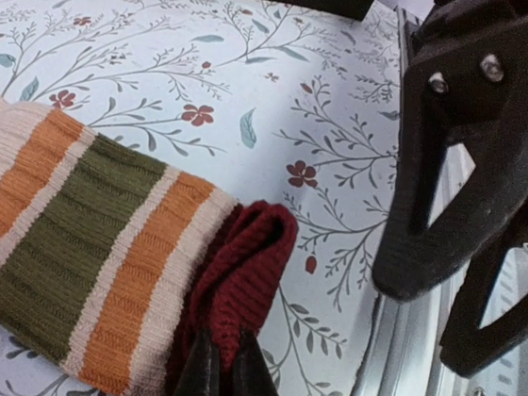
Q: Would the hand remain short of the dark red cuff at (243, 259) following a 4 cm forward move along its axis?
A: No.
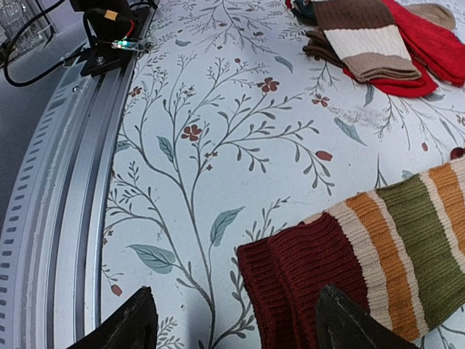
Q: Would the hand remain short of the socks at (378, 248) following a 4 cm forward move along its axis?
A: No.
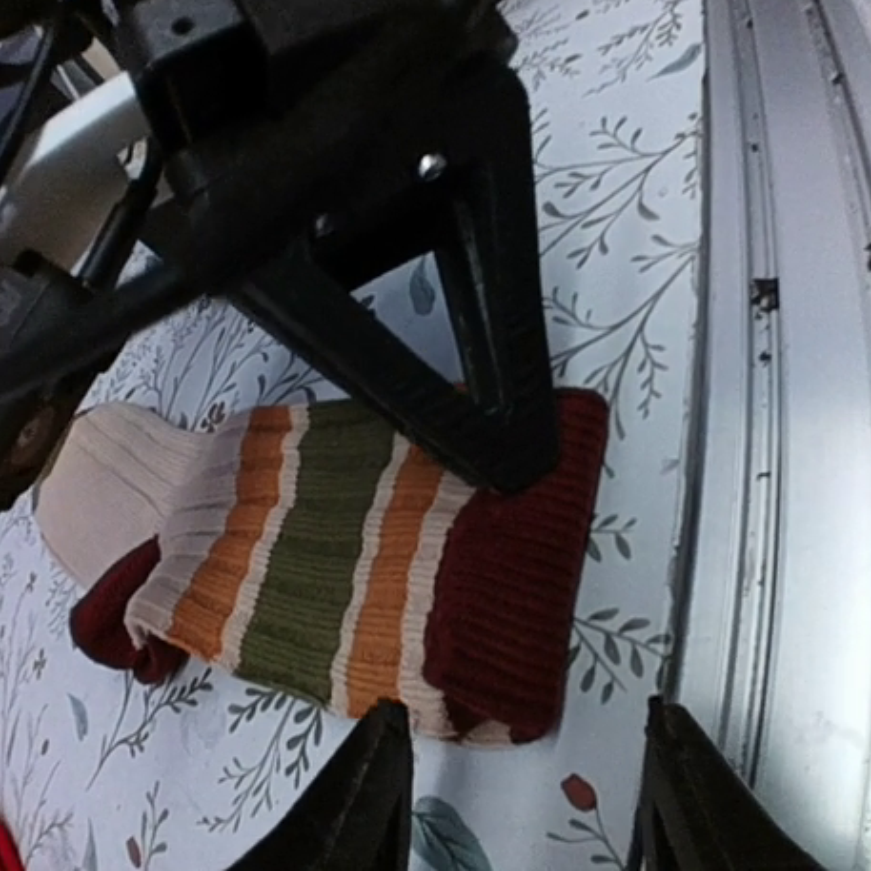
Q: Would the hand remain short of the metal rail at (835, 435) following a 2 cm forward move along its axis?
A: Yes.
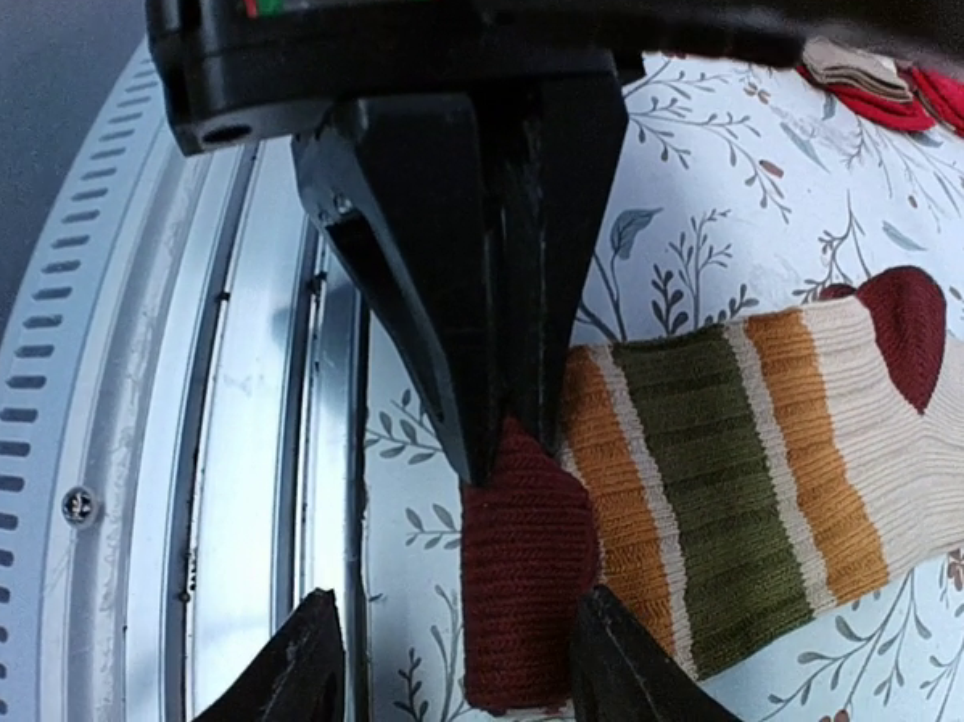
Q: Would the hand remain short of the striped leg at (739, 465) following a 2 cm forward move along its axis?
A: Yes.
